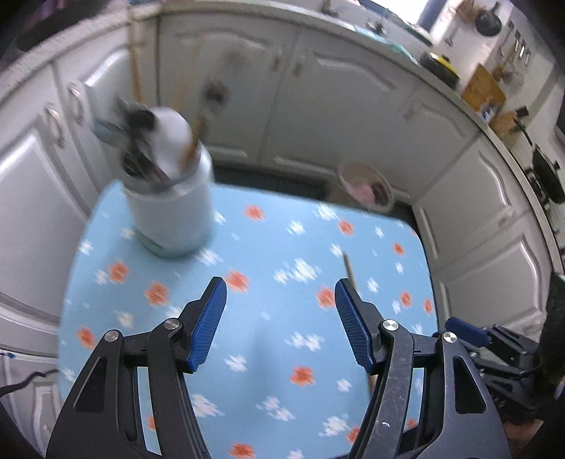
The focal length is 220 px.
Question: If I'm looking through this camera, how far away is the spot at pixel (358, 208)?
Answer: 76.6 cm

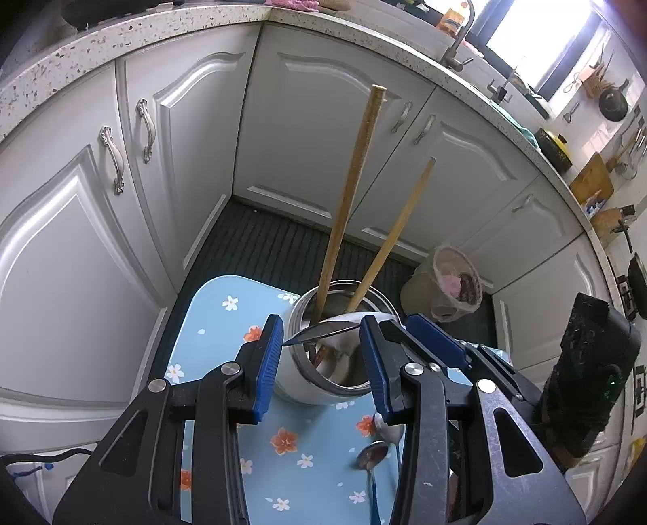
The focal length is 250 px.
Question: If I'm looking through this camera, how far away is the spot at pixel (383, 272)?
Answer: 103.7 cm

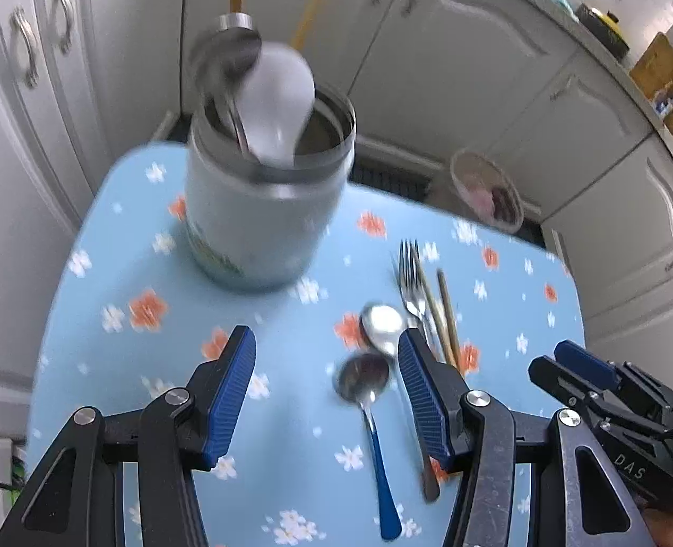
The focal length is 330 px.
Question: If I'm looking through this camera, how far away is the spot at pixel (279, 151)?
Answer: 17.6 cm

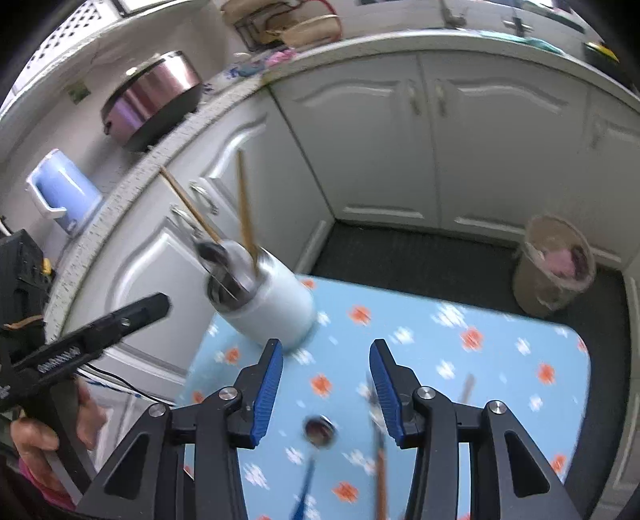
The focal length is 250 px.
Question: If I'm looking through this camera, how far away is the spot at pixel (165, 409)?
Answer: 6.2 cm

